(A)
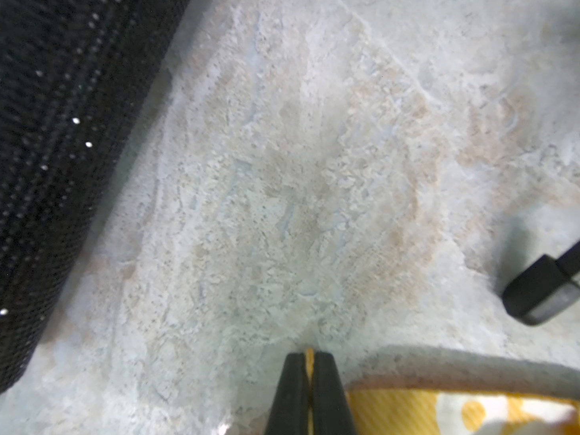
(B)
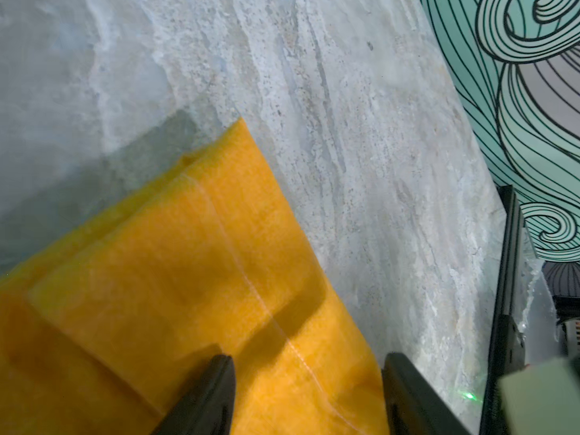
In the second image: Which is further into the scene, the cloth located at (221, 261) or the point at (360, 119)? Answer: The point at (360, 119).
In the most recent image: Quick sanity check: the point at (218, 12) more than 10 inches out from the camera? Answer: No.
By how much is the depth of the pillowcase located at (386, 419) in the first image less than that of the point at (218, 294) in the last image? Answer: 0.8 inches.
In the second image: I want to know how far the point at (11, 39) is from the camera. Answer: 3.5 inches.
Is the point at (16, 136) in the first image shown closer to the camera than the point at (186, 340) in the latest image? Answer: Yes.
